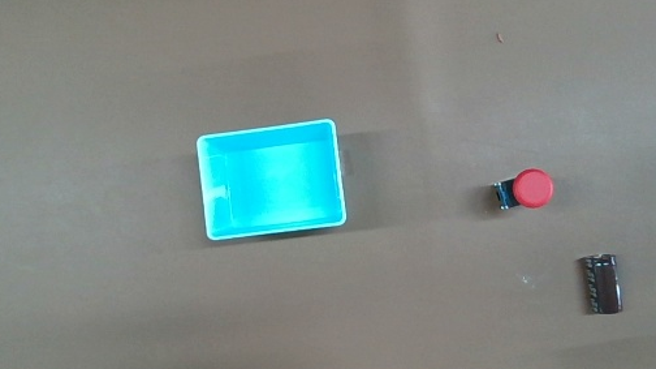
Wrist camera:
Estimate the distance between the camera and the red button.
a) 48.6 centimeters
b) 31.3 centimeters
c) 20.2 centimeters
a

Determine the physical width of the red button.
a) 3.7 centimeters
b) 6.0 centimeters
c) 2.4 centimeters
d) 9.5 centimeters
a

